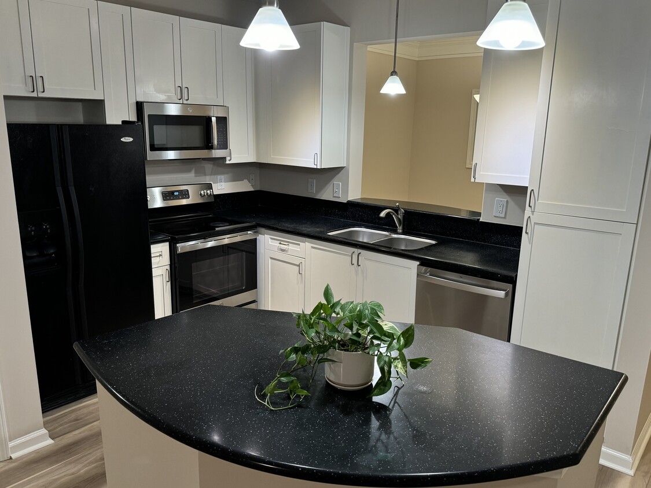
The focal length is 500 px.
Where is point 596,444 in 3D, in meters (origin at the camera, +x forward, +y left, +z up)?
(1.59, -0.86, -0.64)

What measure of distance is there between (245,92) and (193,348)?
286cm

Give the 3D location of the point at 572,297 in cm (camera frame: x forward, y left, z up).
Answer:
(247, -122, -26)

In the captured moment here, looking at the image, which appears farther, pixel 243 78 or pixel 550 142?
pixel 243 78

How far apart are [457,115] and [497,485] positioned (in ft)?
17.2

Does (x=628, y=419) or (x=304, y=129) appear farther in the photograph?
(x=304, y=129)

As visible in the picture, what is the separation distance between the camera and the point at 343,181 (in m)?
4.03

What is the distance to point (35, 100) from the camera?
320 cm

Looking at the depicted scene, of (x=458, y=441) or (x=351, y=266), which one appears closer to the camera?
(x=458, y=441)

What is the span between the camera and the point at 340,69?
378 cm

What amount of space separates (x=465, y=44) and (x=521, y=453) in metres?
5.34

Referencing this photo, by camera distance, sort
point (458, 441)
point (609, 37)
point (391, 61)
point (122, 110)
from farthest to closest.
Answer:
point (391, 61)
point (122, 110)
point (609, 37)
point (458, 441)

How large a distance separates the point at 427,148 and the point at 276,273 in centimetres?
313

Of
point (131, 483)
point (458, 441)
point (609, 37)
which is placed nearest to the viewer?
point (458, 441)

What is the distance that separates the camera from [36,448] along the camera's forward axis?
2568 mm

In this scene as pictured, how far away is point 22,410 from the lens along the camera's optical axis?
2523 millimetres

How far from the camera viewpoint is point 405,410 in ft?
4.37

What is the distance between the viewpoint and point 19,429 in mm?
2525

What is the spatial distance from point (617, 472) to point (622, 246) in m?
1.16

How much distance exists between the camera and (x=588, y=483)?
1.62 metres

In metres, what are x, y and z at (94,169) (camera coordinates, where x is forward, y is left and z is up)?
(2.84, 1.31, 0.43)

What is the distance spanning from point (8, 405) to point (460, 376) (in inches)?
87.6

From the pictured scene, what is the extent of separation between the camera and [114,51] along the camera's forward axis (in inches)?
126
